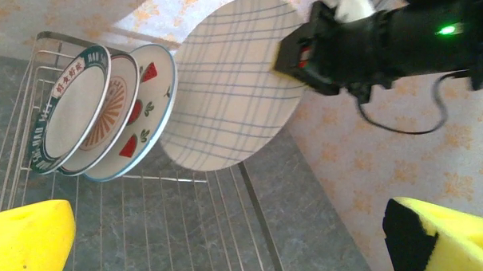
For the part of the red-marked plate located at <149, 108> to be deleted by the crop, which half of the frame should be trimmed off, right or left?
left
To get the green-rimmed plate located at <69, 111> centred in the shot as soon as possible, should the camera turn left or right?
left
